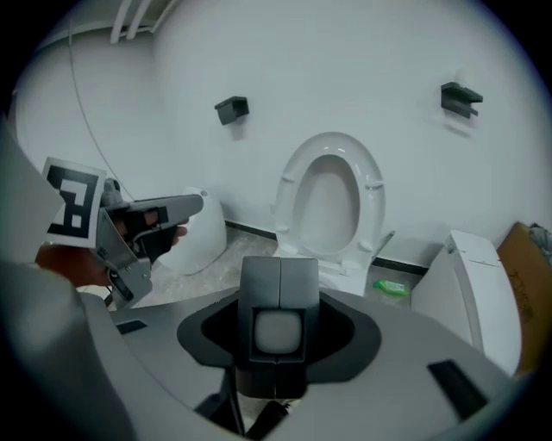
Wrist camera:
**Question:** Give me the range from the camera to the green bottle at <391, 287>. No need to be exact.
**Answer:** 63 cm

**Question:** How long would a straight line from the green bottle at <391, 287> to the surface at <359, 215> be? No need to be exact.
**Answer:** 73 cm

**Question:** Does the surface at <272, 316> or the surface at <176, 233> sit farther from the camera?
**Answer:** the surface at <176, 233>

**Question:** Tell me which of the surface at <360, 321> and the surface at <393, 271> sits nearer to the lens.
**Answer:** the surface at <360, 321>

**Question:** Estimate depth: the surface at <359, 215>. No need to be exact.
**Answer:** 34 cm

**Question:** Let me know the depth of the surface at <302, 341>. No need to be exact.
**Answer:** 6 cm

**Question:** Quick one: depth of the surface at <176, 198>? No need to be exact.
**Answer:** 14 cm

